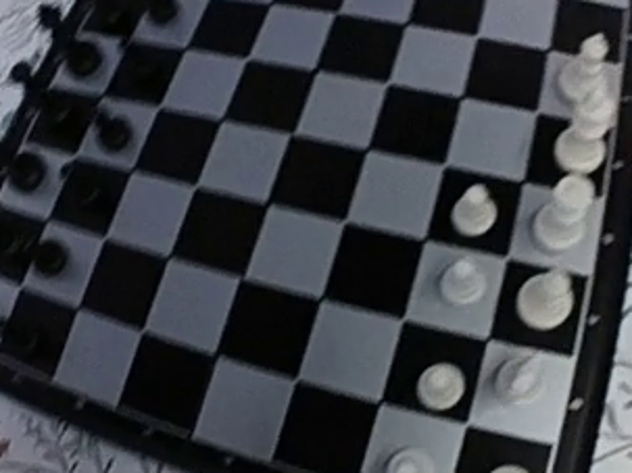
How much greater is the camera distance to the spot at x=447, y=128 than to the spot at x=566, y=415? Give it in metres.
0.044
How much greater is the camera distance to the spot at x=94, y=255 than to the spot at x=393, y=453? Give it in metres.
0.047
The spot at x=276, y=53 vs the spot at x=284, y=446, which is nearer the lens?
spot at x=284, y=446
Estimate how far from the lens the spot at x=539, y=134 is. Give it in metres.
0.270
Distance between the spot at x=447, y=128 and the spot at x=393, y=453 please
Give it in metres.
0.128
